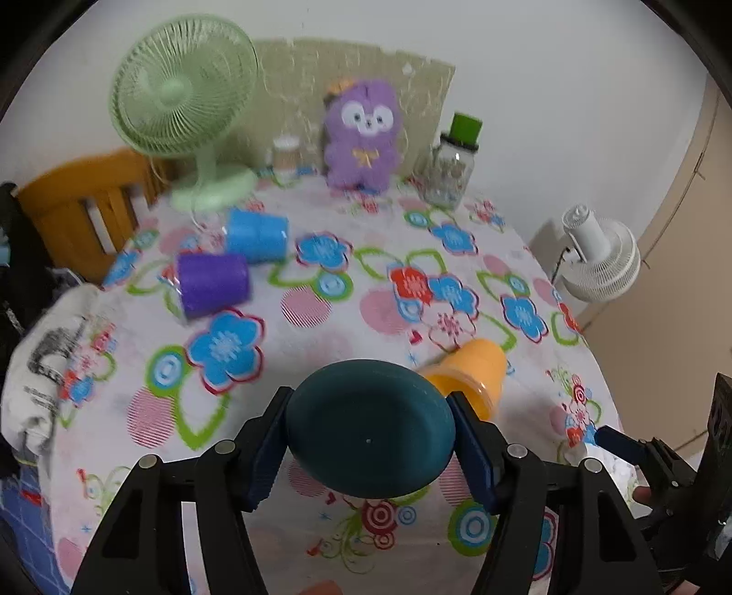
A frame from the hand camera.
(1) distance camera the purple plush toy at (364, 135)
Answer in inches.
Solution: 16.0 in
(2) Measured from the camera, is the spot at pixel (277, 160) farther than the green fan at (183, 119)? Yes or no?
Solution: Yes
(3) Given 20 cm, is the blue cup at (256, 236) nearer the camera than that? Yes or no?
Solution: No
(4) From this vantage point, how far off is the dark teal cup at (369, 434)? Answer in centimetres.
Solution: 9.0 cm
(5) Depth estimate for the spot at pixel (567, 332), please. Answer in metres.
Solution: 0.352 m
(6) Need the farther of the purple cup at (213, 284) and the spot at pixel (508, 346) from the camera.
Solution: The spot at pixel (508, 346)
